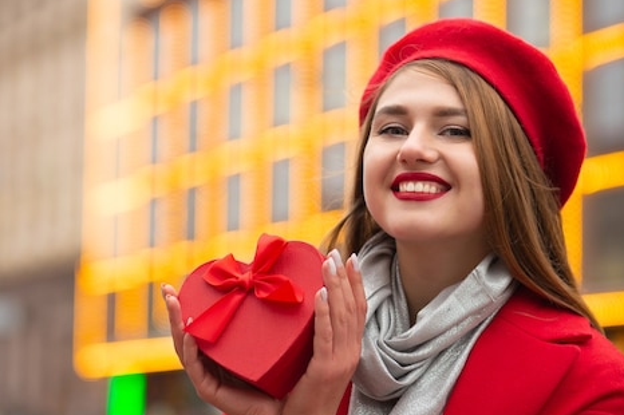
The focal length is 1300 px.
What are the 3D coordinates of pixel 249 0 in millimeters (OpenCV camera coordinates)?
(-1935, -6428, 40408)

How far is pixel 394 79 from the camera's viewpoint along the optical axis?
2.42m

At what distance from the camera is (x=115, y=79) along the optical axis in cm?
4758

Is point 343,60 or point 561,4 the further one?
point 343,60

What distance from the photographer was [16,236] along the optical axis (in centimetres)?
6213

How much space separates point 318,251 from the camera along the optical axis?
2285 millimetres

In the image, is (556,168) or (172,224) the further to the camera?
(172,224)

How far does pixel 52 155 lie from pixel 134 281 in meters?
15.7

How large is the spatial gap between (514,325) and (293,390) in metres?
0.42

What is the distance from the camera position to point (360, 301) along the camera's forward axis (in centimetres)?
214

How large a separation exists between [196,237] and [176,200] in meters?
1.86

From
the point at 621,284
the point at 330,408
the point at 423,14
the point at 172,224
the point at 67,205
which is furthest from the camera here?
the point at 67,205

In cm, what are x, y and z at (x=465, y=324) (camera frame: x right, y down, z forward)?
(27, 20, 227)

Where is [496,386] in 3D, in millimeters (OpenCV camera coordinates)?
(314, 304, 2217)

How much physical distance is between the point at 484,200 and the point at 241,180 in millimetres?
37411

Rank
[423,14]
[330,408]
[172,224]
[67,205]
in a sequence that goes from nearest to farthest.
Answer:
1. [330,408]
2. [423,14]
3. [172,224]
4. [67,205]

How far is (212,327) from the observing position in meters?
2.20

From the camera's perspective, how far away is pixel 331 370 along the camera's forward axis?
7.03ft

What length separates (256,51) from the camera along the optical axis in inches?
1570

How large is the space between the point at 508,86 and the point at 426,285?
0.40 metres

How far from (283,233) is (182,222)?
5.61 m

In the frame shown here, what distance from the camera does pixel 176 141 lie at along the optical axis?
4338 centimetres

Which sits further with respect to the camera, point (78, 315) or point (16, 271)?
point (16, 271)
